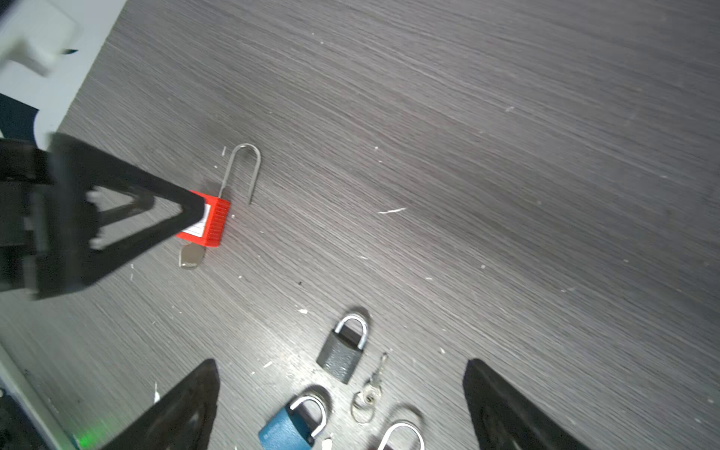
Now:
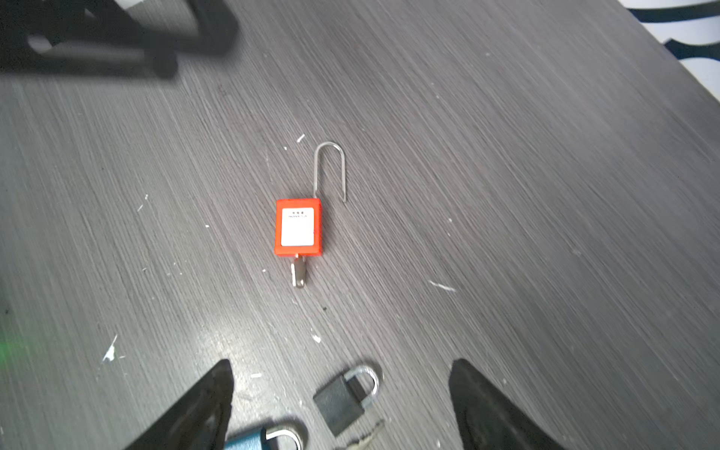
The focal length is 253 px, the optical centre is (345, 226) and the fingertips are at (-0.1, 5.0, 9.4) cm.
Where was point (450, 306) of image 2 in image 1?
[406, 224]
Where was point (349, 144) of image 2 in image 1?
[264, 131]
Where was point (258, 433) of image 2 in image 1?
[284, 408]
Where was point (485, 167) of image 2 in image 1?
[389, 80]
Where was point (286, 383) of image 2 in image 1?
[294, 360]
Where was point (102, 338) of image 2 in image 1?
[147, 389]
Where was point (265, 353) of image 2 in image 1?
[267, 343]
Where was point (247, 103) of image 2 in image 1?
[172, 147]
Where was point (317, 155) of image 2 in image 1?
[236, 158]
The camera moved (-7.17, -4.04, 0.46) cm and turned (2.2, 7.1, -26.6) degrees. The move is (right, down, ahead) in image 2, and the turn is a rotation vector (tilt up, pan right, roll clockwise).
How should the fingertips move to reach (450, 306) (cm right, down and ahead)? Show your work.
Same point in image 1: (406, 224)
Lens distortion: small
With the camera's turn undone = (406, 224) rotated by (-2.2, -7.1, 26.6) degrees = (367, 253)
Parallax in x = 367 - 450 = -83 px
Pixels from centre = 367 - 345 = 22 px
Depth = (focal length * move right - pixels from centre * move ahead) / parallax = (253 * (-7.17) - 22 * 0.46) / (-83) = (-1814.01 - 10.12) / (-83) = -1824.13 / (-83) = 22.0 cm
Right of the camera ~ 9.2 cm
Down from the camera ~ 6.5 cm
Offset = (right, down, depth) - fingertips = (9.2, 6.5, 22.0) - (-0.1, 5.0, 9.4) = (9.3, 1.5, 12.6) cm
Would closing now pinch that exact spot? no
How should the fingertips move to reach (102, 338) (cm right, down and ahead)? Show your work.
Same point in image 1: (147, 389)
Lens distortion: small, but non-square pixels can throw off triangulation
Depth by eye ~ 22.2 cm
Right of the camera ~ -21.4 cm
Down from the camera ~ 9.2 cm
Offset = (right, down, depth) - fingertips = (-21.4, 9.2, 22.2) - (-0.1, 5.0, 9.4) = (-21.3, 4.2, 12.8) cm
Would closing now pinch that exact spot? no
